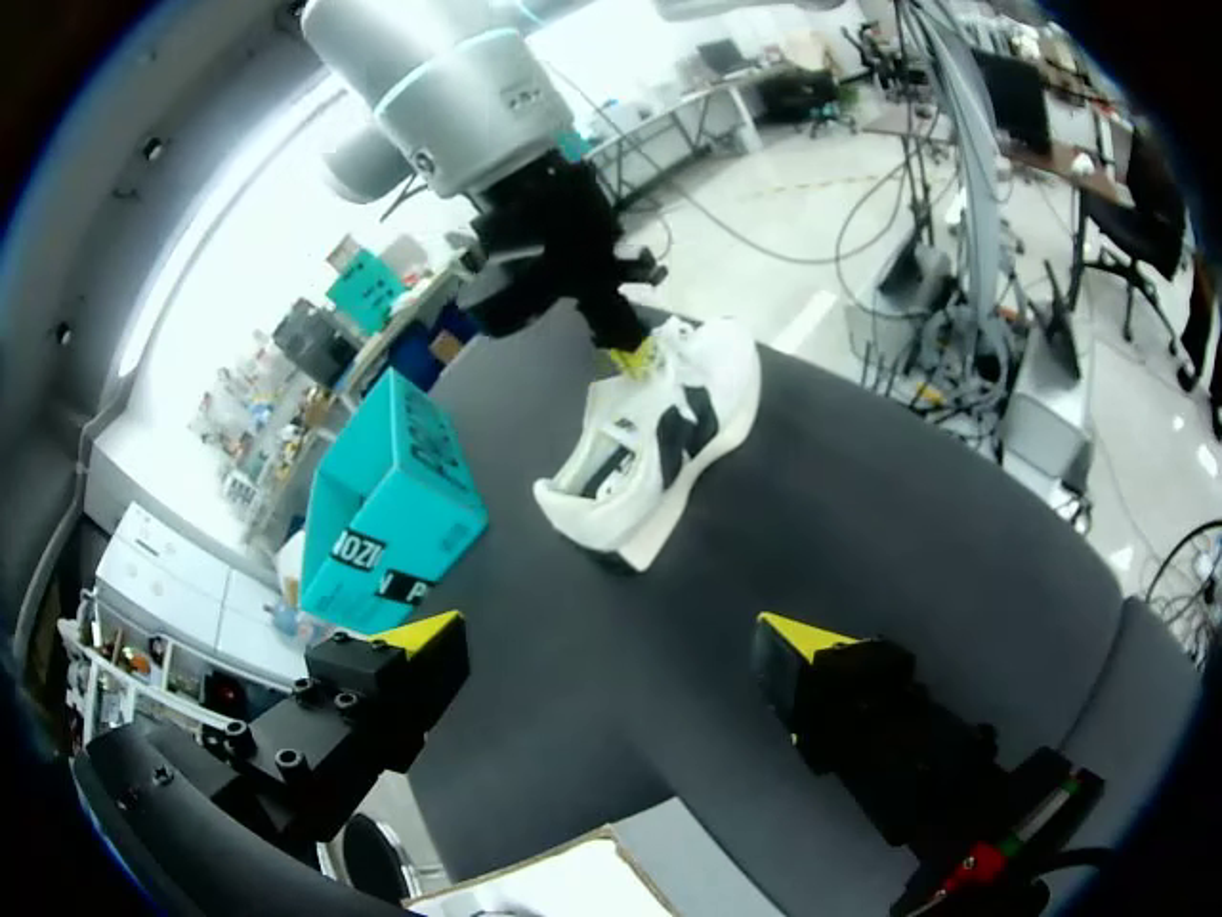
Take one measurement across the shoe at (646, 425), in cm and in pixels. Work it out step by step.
True size ~ 13.3 cm
Edges: (592, 384), (705, 469)
Apparent size = sqrt((705 - 592)**2 + (469 - 384)**2) = 141 px
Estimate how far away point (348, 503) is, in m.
0.714
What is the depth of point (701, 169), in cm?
296.3
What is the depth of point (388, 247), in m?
2.299
